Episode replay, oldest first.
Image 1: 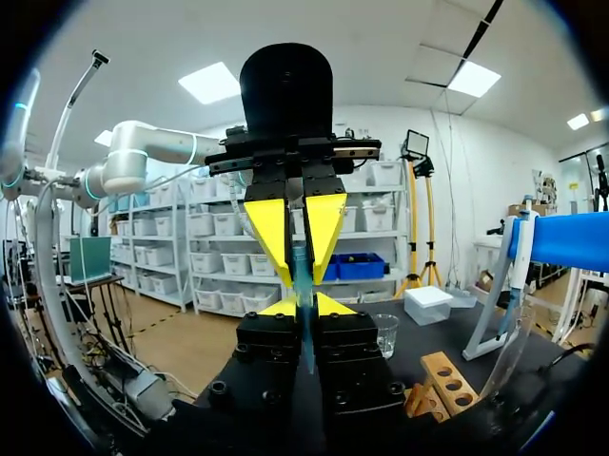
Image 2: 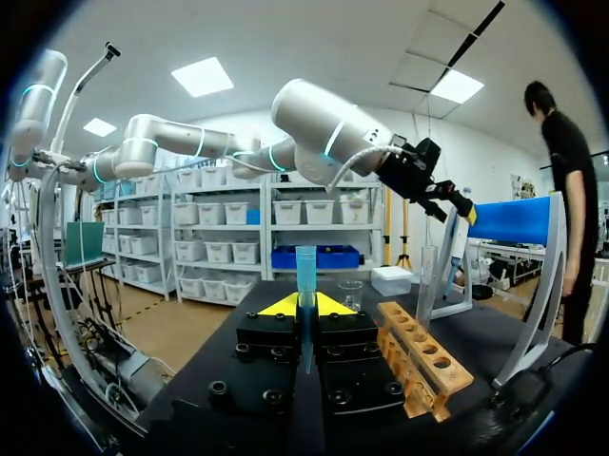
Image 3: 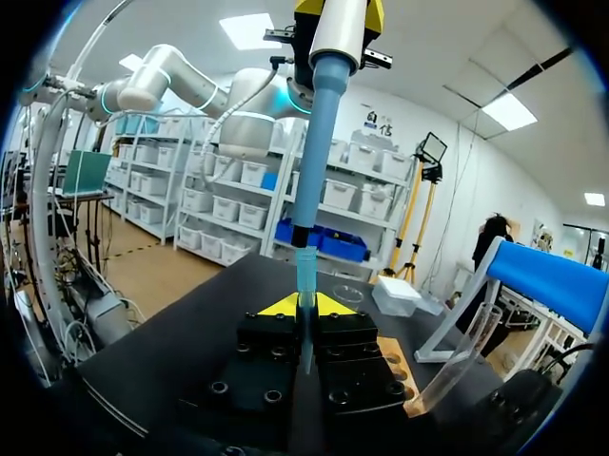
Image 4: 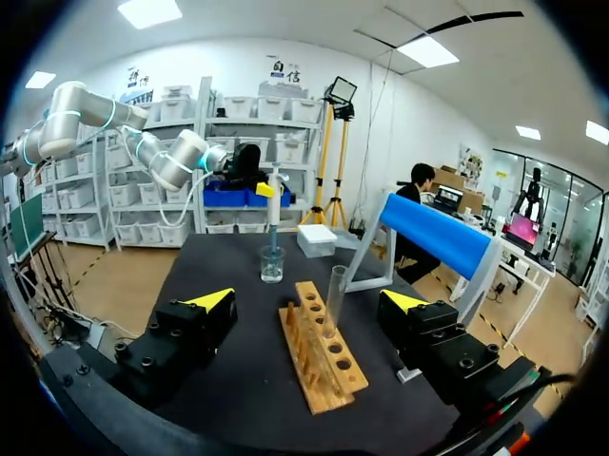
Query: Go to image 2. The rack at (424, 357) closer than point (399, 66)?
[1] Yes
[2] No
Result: 1
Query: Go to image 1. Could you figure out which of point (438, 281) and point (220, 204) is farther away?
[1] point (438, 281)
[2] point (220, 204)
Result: 2
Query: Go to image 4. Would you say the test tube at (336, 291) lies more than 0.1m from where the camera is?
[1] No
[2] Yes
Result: 2
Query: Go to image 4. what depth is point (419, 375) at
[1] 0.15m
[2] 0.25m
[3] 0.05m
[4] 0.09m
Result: 2
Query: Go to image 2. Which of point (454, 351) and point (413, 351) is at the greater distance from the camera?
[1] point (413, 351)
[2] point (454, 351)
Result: 2
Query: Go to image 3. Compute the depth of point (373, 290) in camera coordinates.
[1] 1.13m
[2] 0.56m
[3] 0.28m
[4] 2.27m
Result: 2
